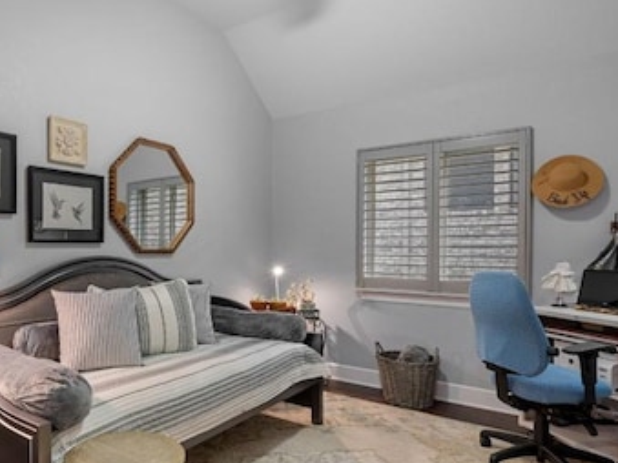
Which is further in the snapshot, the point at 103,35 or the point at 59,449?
the point at 103,35

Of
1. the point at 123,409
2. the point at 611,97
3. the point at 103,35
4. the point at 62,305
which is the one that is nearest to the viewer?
the point at 123,409

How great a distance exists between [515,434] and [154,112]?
322 centimetres

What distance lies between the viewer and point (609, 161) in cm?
372

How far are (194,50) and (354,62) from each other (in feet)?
4.43

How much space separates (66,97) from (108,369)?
5.61 ft

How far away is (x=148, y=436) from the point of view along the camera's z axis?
1.75m

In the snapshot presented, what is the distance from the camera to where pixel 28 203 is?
101 inches

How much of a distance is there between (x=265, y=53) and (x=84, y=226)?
2.35 m

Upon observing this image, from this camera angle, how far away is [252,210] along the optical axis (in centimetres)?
460

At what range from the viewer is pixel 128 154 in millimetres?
3255

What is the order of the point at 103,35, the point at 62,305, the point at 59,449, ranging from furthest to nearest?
the point at 103,35, the point at 62,305, the point at 59,449

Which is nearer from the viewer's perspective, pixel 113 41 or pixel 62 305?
pixel 62 305

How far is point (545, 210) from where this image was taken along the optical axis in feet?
12.7

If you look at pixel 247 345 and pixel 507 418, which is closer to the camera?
pixel 247 345

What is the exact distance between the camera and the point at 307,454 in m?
2.81

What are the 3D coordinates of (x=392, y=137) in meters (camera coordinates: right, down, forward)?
(0.67, -0.80, 4.38)

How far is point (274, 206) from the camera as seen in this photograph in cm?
488

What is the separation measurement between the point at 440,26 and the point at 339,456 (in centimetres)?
309

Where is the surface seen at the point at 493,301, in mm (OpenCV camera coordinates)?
(919, 375, 2708)

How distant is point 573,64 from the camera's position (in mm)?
3829

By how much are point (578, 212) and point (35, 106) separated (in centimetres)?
370

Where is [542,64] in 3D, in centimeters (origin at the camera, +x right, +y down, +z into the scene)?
(162, -119, 390)
